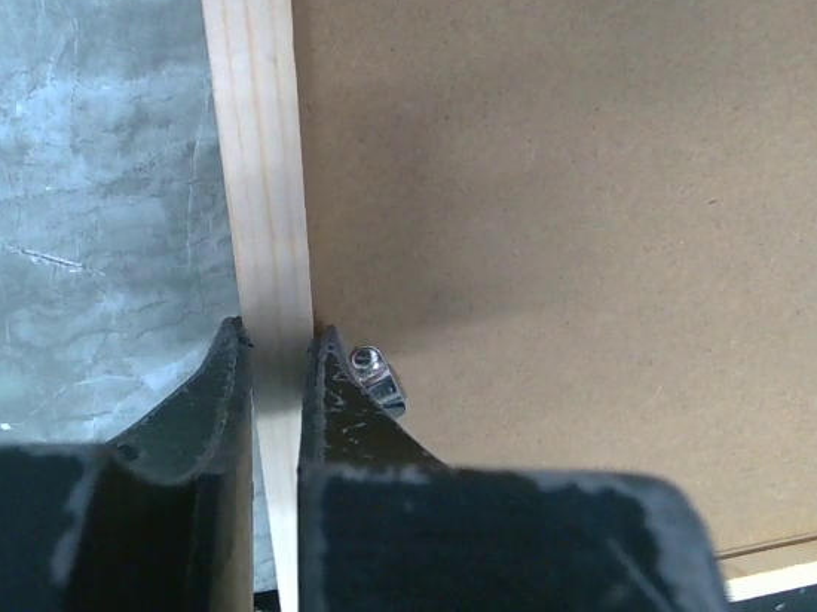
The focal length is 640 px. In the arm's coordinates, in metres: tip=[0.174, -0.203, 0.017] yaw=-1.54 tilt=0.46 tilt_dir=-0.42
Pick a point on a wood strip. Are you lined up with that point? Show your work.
Wood strip: pixel (256, 95)
Where the gripper would land: (286, 318)
Gap right in the image ≈ -0.007 m
Gap up in the image ≈ 0.057 m
Image right, in the arm's axes = (cos(yaw), sin(yaw)) = (cos(-1.54), sin(-1.54)) = (0.031, -1.000)
Image up, in the arm's axes = (-sin(yaw), cos(yaw)) = (1.000, 0.031)
Move = gap right × image right + gap up × image up = -0.007 × (0.031, -1.000) + 0.057 × (1.000, 0.031) = (0.057, 0.009) m
New position = tip + move = (0.174, -0.203) + (0.057, 0.009) = (0.231, -0.194) m
Distance to move = √(0.057² + 0.009²) = 0.058 m
Lined up (within 0.02 m)? 0.058 ≥ 0.02, so no
